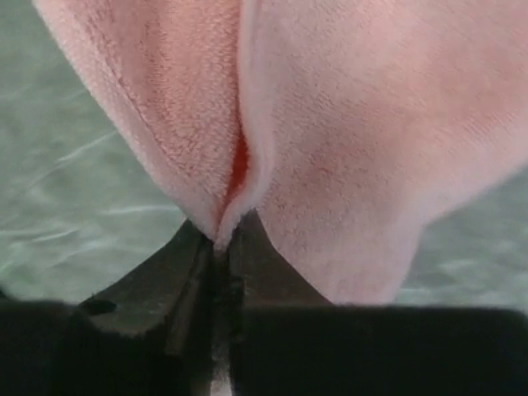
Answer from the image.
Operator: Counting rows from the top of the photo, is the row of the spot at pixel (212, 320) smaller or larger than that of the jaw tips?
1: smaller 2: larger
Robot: 2
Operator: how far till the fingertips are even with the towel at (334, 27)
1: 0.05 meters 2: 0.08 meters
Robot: 1
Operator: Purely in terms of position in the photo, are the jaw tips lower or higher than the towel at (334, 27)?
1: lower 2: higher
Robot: 1
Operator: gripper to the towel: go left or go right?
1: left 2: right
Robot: 2
